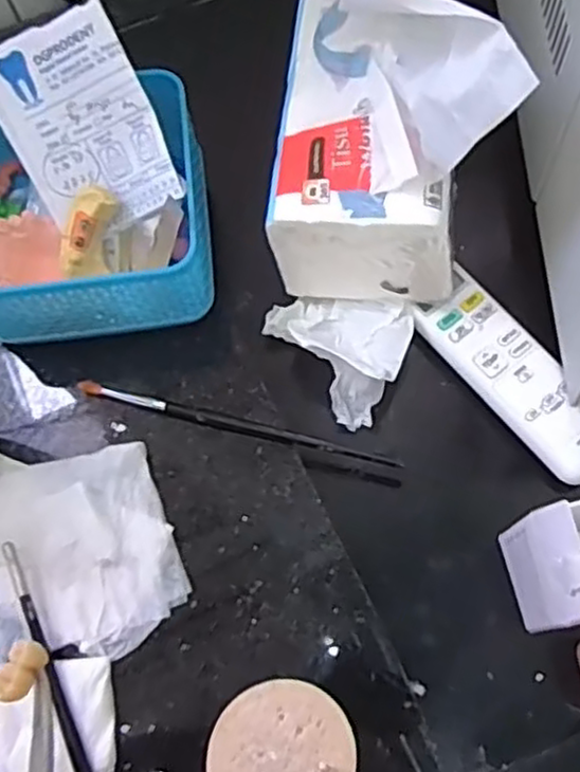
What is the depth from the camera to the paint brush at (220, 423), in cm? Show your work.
Edges: (77, 385), (402, 466)
True size parallel to the image plane ≈ 18.5 cm
Size in pixels = sqrt((402 - 77)^2 + (466 - 385)^2) = 335 px
Focal length ≈ 750 px
Depth = focal length * true size / size in pixels = 750 * 18.5 / 335 = 41.4 cm
